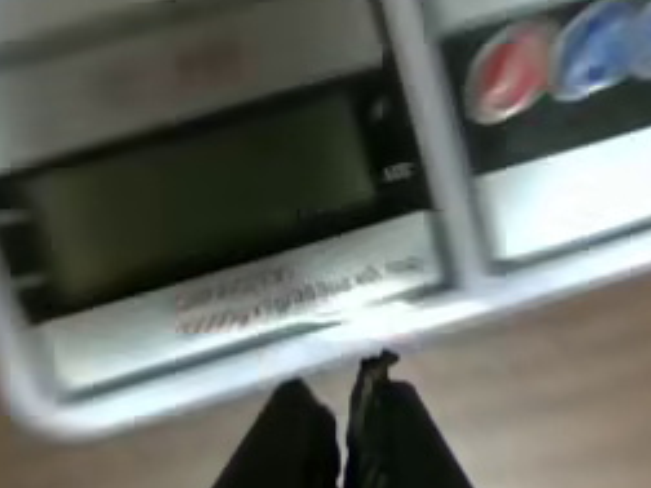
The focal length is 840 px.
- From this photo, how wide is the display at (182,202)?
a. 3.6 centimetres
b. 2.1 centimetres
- b
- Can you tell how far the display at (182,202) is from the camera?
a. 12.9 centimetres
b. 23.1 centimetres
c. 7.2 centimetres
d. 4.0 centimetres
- a
